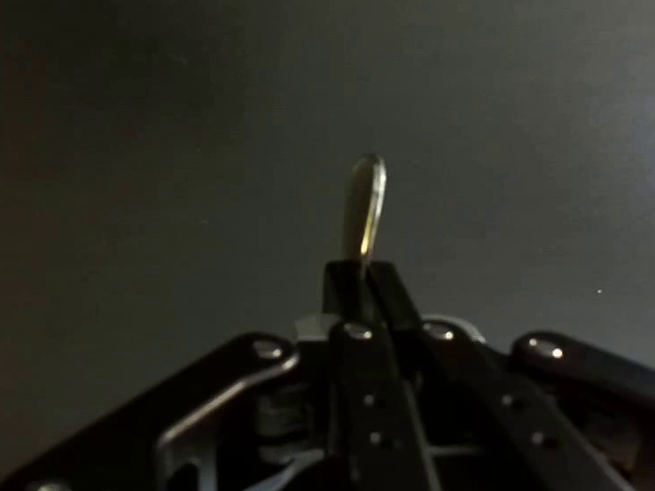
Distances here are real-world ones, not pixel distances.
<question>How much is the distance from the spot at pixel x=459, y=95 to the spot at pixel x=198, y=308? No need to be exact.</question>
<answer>about 5in</answer>
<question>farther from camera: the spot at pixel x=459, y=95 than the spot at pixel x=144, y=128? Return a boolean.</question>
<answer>true</answer>
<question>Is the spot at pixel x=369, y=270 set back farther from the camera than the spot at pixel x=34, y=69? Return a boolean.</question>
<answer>false</answer>
